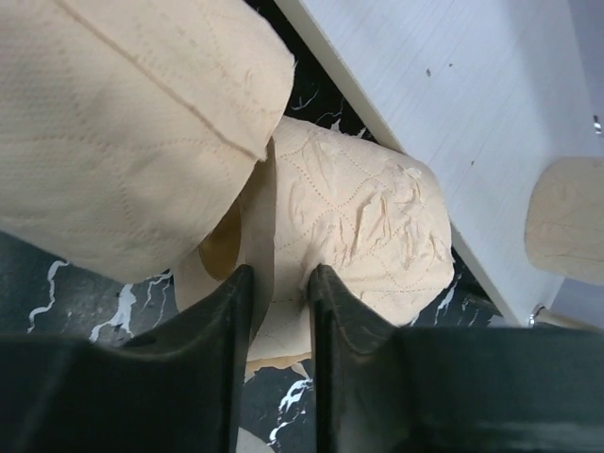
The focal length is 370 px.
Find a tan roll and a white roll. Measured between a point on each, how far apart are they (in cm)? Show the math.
Tan roll: at (564, 219), depth ≈ 28.7 cm
White roll: at (360, 209), depth ≈ 15.0 cm
Offset in the image plane ≈ 18.2 cm
Depth offset = 28.7 - 15.0 = 13.7 cm
Distance = √(offset in the image plane² + depth offset²) = √(18.2² + 13.7²) = 22.8 cm
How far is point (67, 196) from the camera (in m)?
0.091
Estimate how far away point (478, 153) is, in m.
0.250
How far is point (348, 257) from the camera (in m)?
0.147
